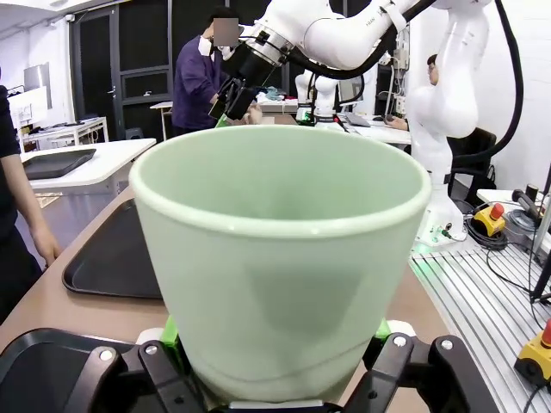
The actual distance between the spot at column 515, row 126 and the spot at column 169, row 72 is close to 456.2 centimetres.
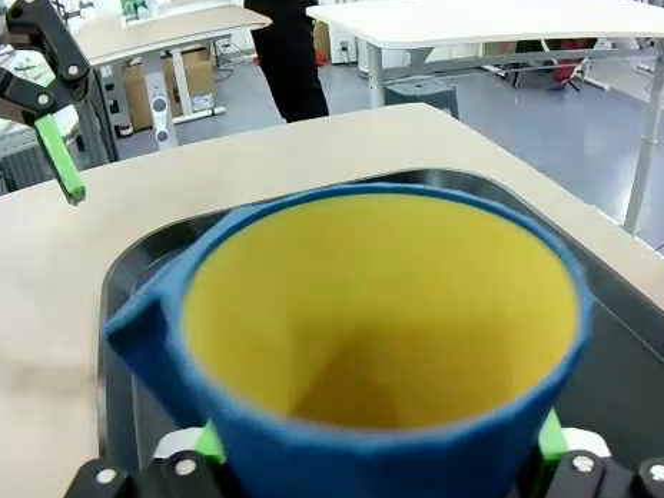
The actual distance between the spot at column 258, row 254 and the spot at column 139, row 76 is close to 301.6 centimetres.
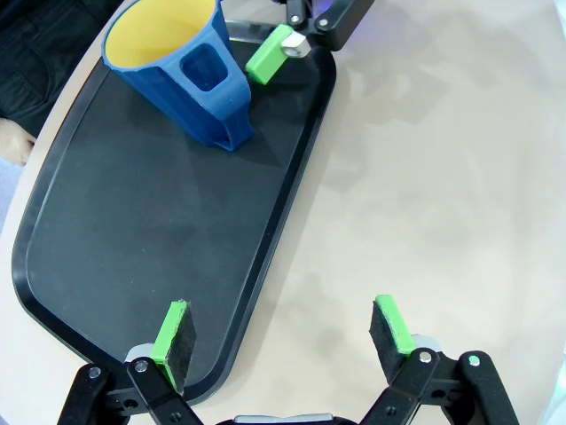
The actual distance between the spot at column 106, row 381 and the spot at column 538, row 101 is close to 39.8 centimetres.
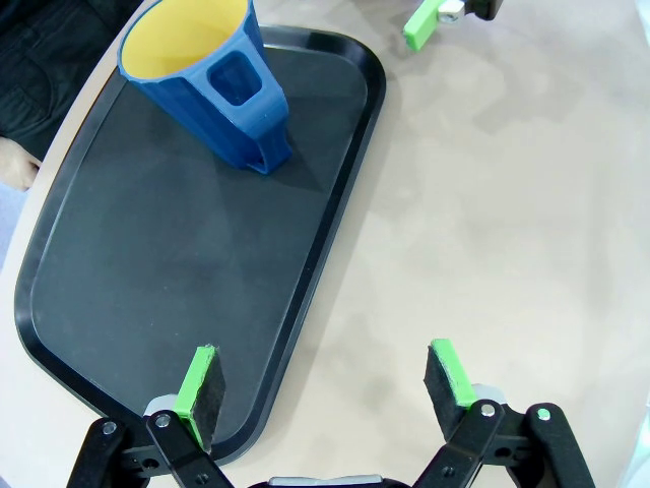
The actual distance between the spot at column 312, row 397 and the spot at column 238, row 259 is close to 10.4 centimetres.
